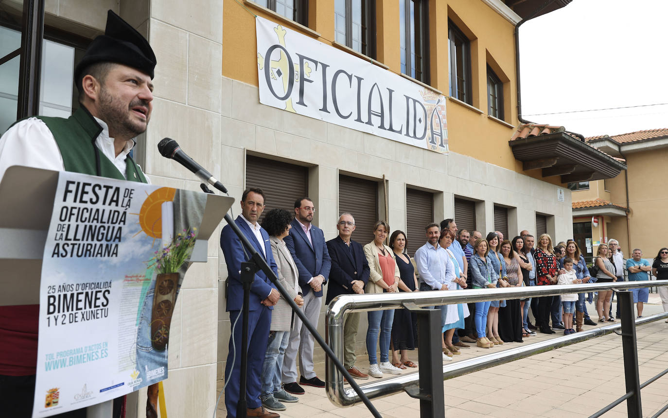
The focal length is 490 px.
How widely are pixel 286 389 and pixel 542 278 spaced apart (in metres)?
6.30

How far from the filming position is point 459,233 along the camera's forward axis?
866 centimetres

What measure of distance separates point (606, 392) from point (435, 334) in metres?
4.84

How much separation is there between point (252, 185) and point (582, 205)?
79.8 ft

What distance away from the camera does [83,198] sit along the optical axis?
1109 mm

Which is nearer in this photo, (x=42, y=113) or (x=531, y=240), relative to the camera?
(x=42, y=113)

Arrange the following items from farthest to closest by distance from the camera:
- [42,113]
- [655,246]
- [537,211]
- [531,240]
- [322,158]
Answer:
1. [655,246]
2. [537,211]
3. [531,240]
4. [322,158]
5. [42,113]

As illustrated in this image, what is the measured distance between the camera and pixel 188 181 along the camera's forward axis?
3.91 metres

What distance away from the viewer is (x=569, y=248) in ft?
33.3

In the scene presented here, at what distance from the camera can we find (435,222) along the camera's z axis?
30.1 feet

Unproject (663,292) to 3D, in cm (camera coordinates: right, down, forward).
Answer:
(757, 193, 1120)

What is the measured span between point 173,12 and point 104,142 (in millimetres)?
2770

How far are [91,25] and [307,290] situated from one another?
325 cm

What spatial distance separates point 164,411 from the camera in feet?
5.25

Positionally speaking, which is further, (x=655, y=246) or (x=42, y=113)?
(x=655, y=246)

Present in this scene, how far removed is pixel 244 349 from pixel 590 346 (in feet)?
26.5

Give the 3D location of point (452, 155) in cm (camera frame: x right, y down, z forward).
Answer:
(229, -104, 943)

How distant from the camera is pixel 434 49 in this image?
31.2ft

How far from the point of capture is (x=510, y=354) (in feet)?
5.69

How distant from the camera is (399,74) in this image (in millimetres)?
8305

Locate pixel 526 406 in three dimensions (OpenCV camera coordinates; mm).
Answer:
(1796, 1848, 4547)

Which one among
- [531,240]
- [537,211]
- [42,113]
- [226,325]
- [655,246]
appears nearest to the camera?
[42,113]

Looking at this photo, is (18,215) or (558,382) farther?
(558,382)
